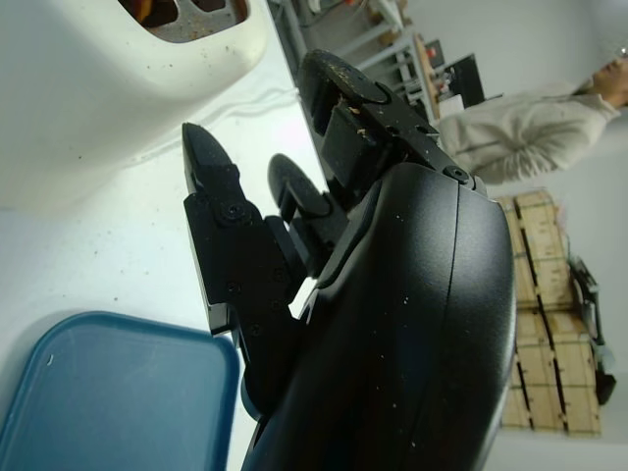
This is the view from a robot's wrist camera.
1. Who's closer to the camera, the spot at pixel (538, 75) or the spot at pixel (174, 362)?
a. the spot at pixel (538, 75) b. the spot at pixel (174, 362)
b. the spot at pixel (174, 362)
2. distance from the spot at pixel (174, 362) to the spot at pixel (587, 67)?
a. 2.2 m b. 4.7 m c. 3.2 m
c. 3.2 m
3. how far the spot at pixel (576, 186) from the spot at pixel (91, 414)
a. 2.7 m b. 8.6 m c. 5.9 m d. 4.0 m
a. 2.7 m
